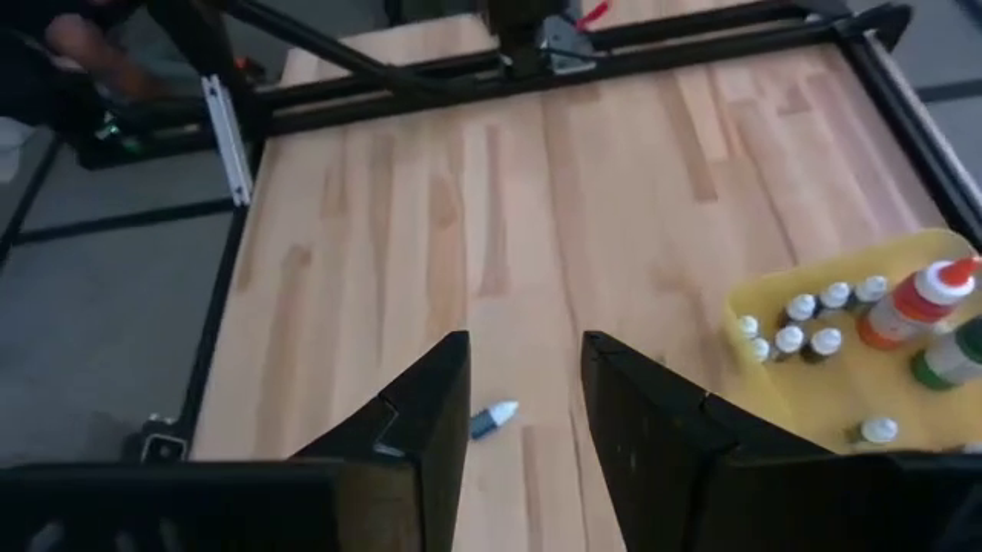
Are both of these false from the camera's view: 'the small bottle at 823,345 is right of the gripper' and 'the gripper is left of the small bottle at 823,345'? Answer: no
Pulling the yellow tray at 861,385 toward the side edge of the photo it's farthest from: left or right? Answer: left
